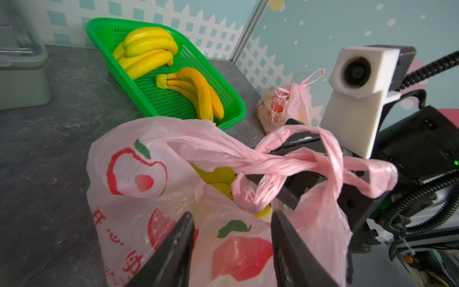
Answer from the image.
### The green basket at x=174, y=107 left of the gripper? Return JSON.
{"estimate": true}

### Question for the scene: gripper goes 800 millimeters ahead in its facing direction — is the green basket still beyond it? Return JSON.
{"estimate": false}

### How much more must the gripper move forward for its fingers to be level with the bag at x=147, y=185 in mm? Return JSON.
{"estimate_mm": 39}

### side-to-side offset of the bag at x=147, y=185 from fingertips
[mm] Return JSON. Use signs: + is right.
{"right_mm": -70}

